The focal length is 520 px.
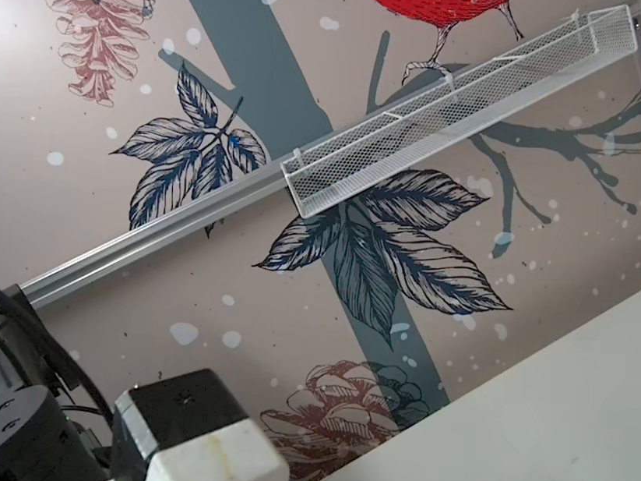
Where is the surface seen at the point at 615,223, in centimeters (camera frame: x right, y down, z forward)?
(45.1, -2.4, 75.5)

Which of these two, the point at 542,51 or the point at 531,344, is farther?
the point at 531,344

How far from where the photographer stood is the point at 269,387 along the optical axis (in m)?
0.738

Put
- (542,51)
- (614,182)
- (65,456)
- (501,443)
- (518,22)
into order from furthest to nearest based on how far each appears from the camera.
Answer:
(614,182), (518,22), (542,51), (501,443), (65,456)

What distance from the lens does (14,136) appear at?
25.31 inches

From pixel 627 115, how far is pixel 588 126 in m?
0.064

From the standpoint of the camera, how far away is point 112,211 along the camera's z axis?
0.672 metres

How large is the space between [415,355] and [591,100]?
42.8 centimetres

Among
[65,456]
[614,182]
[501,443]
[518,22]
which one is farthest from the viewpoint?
[614,182]

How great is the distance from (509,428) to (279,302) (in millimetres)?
328

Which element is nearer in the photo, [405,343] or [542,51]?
[542,51]

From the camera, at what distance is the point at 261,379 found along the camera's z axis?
2.413 ft

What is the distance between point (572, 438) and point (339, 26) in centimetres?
53.1

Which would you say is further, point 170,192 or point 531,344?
point 531,344

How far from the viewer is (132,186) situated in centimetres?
66.9

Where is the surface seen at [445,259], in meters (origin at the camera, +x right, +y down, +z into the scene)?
(0.182, 0.025, 0.737)

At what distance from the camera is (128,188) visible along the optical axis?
670 mm

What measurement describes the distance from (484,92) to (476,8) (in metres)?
0.116

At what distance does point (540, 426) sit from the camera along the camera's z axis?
1.927ft

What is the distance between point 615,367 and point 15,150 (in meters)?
0.749

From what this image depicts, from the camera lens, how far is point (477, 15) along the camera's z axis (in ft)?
2.226

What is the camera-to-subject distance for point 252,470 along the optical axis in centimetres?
13.7

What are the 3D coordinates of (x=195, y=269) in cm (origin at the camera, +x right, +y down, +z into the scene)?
(-15.5, 3.5, 69.5)
